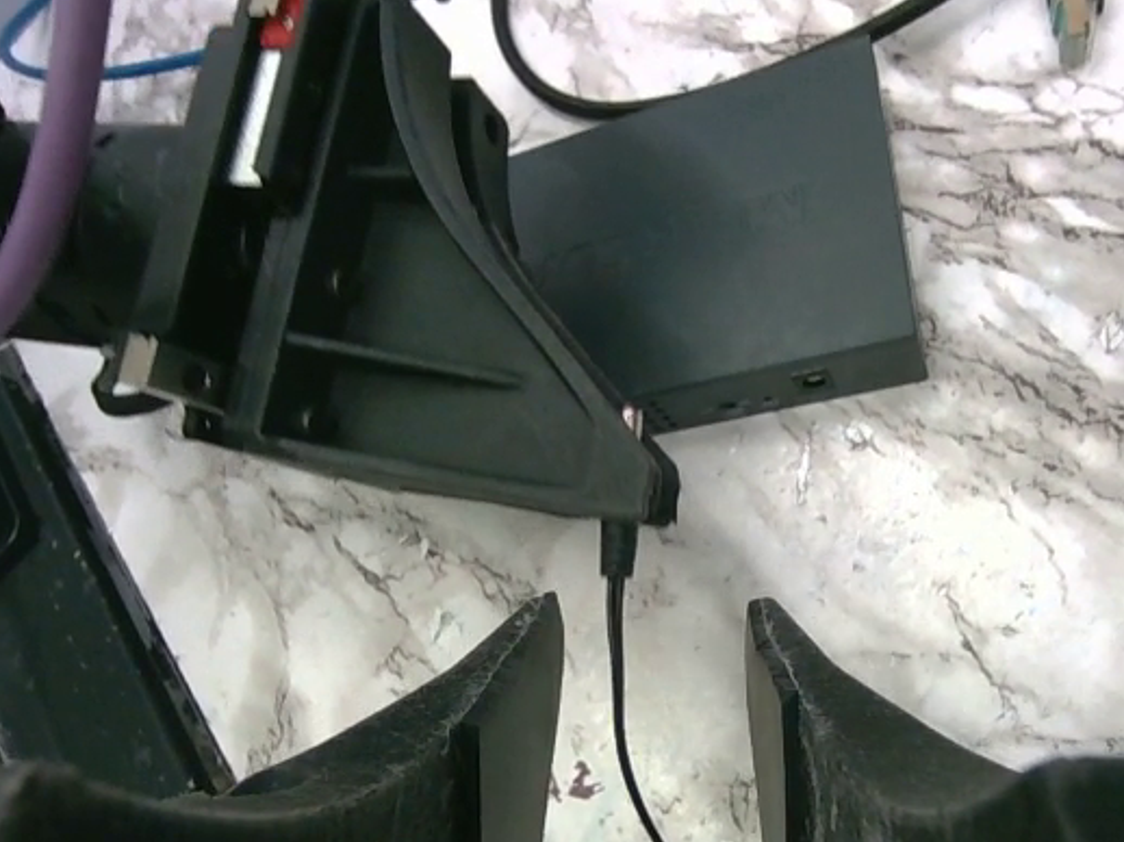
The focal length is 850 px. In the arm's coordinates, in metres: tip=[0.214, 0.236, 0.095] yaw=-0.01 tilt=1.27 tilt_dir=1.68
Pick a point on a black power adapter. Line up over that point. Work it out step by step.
Black power adapter: at (712, 237)
Going straight down, the gripper lands at: (776, 692)
Error right in the image ≈ -0.004 m
Error up in the image ≈ 0.123 m
Image right, in the arm's axes = (cos(yaw), sin(yaw)) = (cos(-0.01), sin(-0.01)) = (1.000, -0.010)
Image up, in the arm's axes = (-sin(yaw), cos(yaw)) = (0.010, 1.000)
Move = error right * image right + error up * image up = -0.004 * (1.000, -0.010) + 0.123 * (0.010, 1.000) = (-0.003, 0.123) m
Goal = tip + move = (0.214, 0.236) + (-0.003, 0.123) = (0.211, 0.359) m
Distance to move = sqrt((-0.003)^2 + 0.123^2) = 0.123 m
Lined up already (within 0.02 m)? 0.123 >= 0.02, so no
